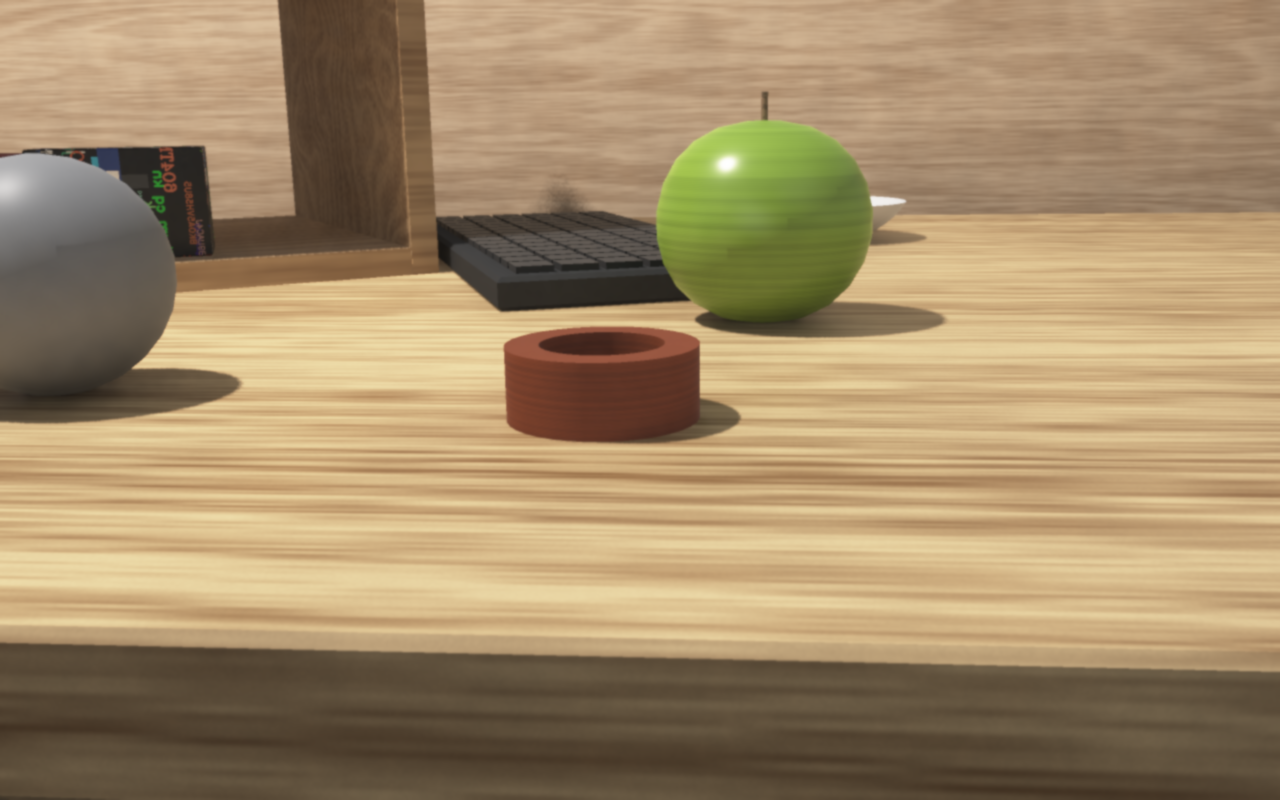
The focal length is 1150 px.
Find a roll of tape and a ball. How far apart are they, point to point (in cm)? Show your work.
Roll of tape: pixel (602, 383), depth ~ 26.6 cm
Ball: pixel (77, 276), depth ~ 29.5 cm
Difference in the image plane ~ 13.9 cm
Depth difference = 29.5 - 26.6 = 2.9 cm
Distance = sqrt(difference in the image plane**2 + depth difference**2) = sqrt(13.9**2 + 2.9**2) = 14.2 cm
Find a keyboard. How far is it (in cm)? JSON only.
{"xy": [557, 259], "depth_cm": 48.9}
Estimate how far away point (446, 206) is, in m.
1.07
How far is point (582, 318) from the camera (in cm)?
44.2
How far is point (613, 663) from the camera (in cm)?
16.6
